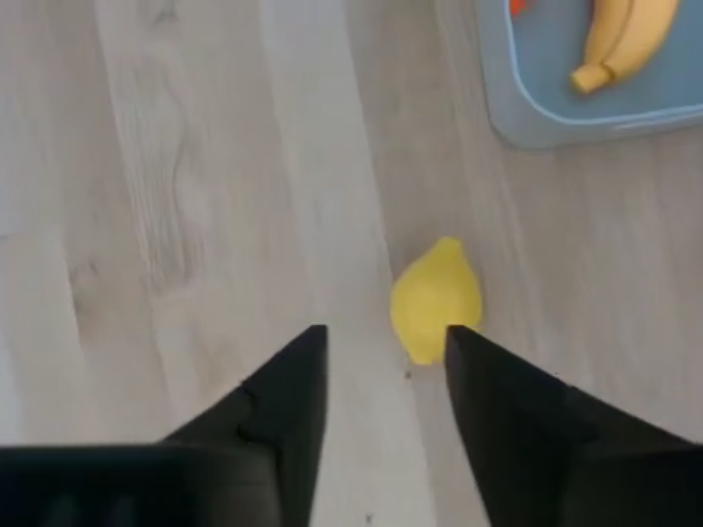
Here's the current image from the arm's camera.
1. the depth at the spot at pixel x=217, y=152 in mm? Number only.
264
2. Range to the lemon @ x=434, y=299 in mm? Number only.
215
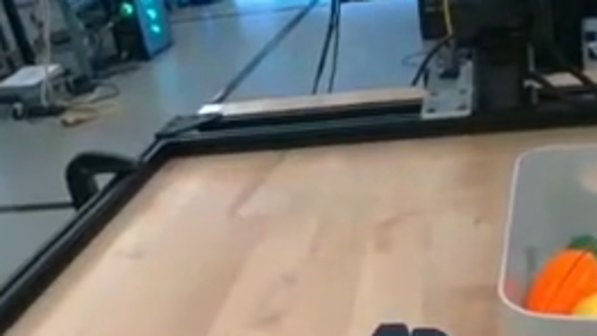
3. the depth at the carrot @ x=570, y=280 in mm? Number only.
399
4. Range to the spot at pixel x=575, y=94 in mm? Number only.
728
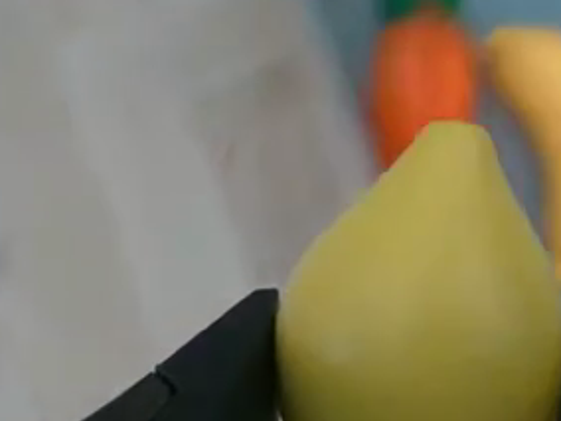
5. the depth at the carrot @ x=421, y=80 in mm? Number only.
213
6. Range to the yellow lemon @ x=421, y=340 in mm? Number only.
77
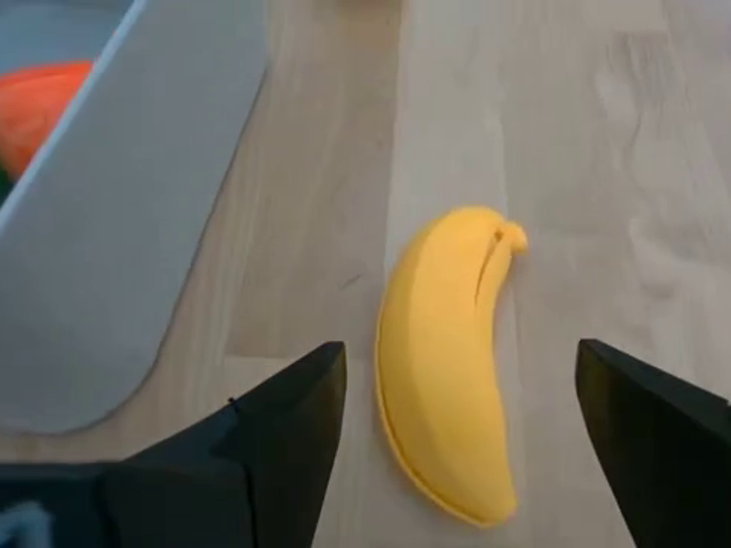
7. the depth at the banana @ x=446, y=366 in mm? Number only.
124
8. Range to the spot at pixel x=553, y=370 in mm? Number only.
153
